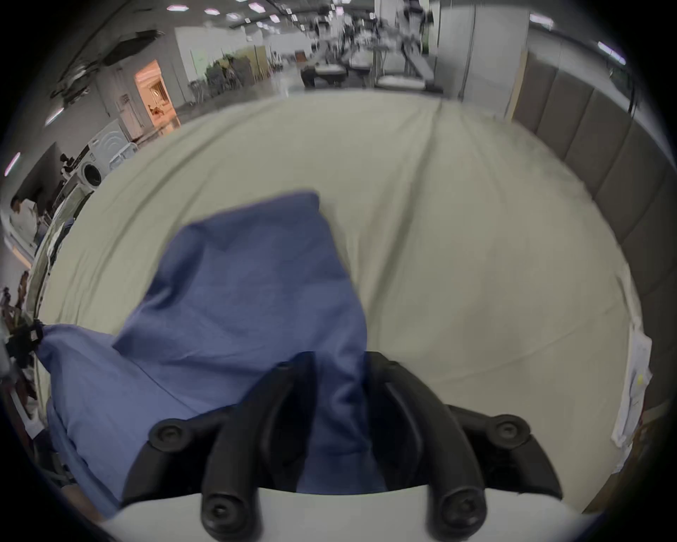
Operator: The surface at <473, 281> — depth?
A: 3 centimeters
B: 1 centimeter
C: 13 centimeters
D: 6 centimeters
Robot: C
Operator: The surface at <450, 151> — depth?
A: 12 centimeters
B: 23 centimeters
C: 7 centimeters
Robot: B
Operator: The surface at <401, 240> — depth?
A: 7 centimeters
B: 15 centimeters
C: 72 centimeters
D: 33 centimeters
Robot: B
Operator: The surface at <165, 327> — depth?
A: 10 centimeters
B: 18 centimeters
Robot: A
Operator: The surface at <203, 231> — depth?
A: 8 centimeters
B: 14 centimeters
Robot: B
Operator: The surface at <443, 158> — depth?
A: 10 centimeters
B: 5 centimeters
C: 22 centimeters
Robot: C
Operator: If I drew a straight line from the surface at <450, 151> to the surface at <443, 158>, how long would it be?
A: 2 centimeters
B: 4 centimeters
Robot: B
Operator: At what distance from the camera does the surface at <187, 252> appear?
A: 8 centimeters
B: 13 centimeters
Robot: B
